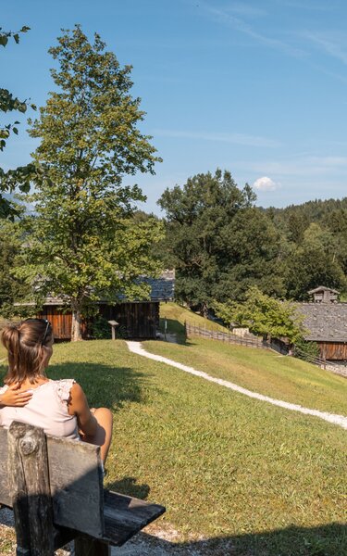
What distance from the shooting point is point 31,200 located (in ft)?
88.5

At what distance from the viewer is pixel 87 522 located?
10.8 ft

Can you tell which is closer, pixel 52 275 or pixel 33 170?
pixel 33 170

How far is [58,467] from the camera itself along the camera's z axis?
3283 mm

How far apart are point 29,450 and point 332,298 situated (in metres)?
66.6

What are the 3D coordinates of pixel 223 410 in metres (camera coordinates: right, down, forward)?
(1.32, 3.50, 12.57)

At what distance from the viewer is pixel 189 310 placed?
6197cm

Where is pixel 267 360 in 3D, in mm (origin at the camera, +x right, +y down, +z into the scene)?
(7231, 6274, 36562)

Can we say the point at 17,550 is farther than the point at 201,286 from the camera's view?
No

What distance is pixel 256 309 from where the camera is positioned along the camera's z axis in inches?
1866

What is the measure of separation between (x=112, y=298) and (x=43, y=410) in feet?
84.1

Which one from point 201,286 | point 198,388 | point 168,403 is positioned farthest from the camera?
point 201,286

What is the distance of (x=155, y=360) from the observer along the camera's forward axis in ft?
80.1

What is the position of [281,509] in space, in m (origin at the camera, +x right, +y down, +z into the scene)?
(1.57, 3.34, 6.91)

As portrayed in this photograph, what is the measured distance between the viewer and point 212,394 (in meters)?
15.2

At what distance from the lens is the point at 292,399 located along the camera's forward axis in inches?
843

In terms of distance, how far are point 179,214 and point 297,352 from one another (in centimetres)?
2465

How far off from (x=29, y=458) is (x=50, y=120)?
1011 inches

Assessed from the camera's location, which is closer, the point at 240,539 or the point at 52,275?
the point at 240,539

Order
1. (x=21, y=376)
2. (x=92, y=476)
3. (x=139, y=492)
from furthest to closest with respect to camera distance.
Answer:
(x=139, y=492) > (x=21, y=376) > (x=92, y=476)

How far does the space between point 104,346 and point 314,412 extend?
1181 cm

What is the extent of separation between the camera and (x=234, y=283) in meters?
59.6

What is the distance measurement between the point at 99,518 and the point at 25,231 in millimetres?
26313
